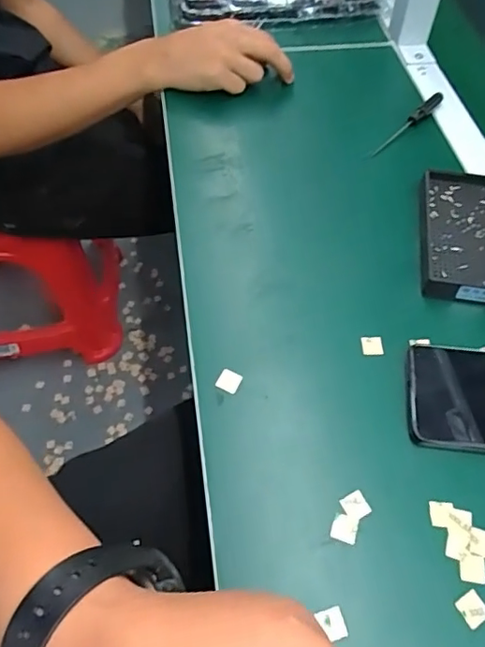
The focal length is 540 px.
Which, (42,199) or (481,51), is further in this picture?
(481,51)

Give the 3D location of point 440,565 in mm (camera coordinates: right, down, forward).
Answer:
(124, 149, 345)

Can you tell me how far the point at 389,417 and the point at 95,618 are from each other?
9.56 inches

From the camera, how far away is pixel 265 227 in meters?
0.49

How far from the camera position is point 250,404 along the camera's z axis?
1.312 ft

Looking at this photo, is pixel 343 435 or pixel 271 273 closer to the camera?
pixel 343 435

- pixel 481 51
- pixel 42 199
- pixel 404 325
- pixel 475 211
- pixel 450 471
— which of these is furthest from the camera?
pixel 481 51

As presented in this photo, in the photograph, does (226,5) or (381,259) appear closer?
(381,259)

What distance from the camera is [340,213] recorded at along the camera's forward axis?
495 millimetres

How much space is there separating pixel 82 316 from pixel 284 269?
72.6cm

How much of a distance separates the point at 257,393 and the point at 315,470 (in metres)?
0.07

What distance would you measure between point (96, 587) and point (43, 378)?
1033 mm

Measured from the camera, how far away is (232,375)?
41.1 centimetres

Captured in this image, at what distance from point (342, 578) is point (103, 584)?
0.17 m

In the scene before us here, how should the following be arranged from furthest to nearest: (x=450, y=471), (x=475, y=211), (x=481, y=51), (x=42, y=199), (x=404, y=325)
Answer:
(x=481, y=51) > (x=42, y=199) > (x=475, y=211) > (x=404, y=325) > (x=450, y=471)

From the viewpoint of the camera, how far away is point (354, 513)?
0.36 m

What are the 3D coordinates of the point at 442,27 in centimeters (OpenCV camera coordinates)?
(37.1, -55.0, 93.3)

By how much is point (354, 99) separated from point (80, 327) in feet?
2.48

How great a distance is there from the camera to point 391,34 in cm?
65.7

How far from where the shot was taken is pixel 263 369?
0.42m

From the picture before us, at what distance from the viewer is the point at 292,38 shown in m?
0.68

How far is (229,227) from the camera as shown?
1.602 ft

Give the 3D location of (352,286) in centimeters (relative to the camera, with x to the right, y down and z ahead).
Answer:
(9.5, -3.2, 45.5)
